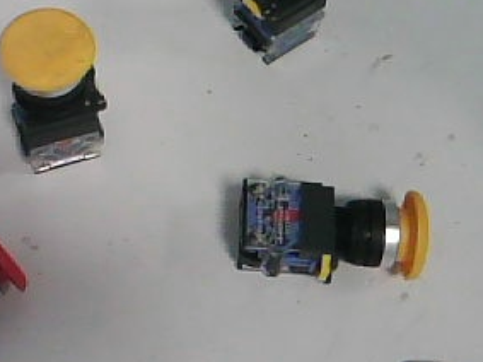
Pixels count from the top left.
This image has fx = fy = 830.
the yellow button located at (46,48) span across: 3.6 cm
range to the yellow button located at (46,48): 32.1 cm
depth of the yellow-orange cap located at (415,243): 34.2 cm
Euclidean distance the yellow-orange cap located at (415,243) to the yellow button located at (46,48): 16.7 cm
